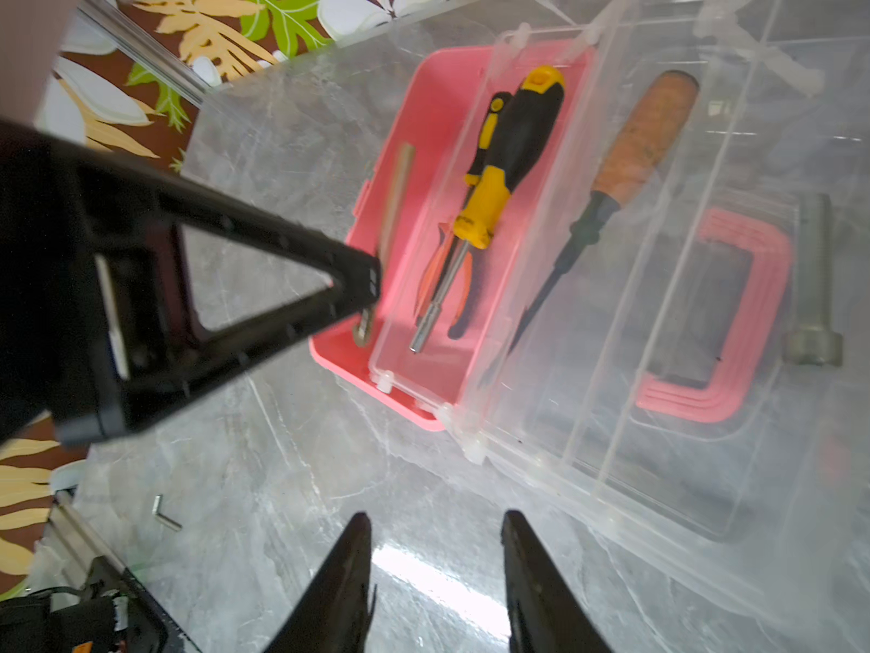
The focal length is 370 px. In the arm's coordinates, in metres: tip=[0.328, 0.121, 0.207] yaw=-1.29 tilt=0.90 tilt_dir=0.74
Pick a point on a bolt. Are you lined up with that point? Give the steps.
Bolt: at (812, 341)
Going straight down, the gripper lands at: (564, 482)
Gap right in the image ≈ 0.108 m
Gap up in the image ≈ 0.052 m
Image right, in the arm's axes = (cos(yaw), sin(yaw)) = (cos(-1.29), sin(-1.29)) = (0.277, -0.961)
Image up, in the arm's axes = (-sin(yaw), cos(yaw)) = (0.961, 0.277)
Move = gap right × image right + gap up × image up = 0.108 × (0.277, -0.961) + 0.052 × (0.961, 0.277) = (0.080, -0.089) m
New position = tip + move = (0.328, 0.121) + (0.080, -0.089) = (0.408, 0.032) m
Length of the move = √(0.080² + (-0.089)²) = 0.120 m
Lined up (within 0.02 m)? 0.120 ≥ 0.02, so no
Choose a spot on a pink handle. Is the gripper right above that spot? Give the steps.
Pink handle: at (707, 404)
Going straight down, the gripper lands at: (564, 482)
Gap right in the image ≈ 0.090 m
Gap up in the image ≈ 0.045 m
Image right, in the arm's axes = (cos(yaw), sin(yaw)) = (cos(-1.29), sin(-1.29)) = (0.277, -0.961)
Image up, in the arm's axes = (-sin(yaw), cos(yaw)) = (0.961, 0.277)
Move = gap right × image right + gap up × image up = 0.090 × (0.277, -0.961) + 0.045 × (0.961, 0.277) = (0.068, -0.074) m
New position = tip + move = (0.328, 0.121) + (0.068, -0.074) = (0.396, 0.047) m
Length of the move = √(0.068² + (-0.074)²) = 0.100 m
Lined up (within 0.02 m)? 0.100 ≥ 0.02, so no
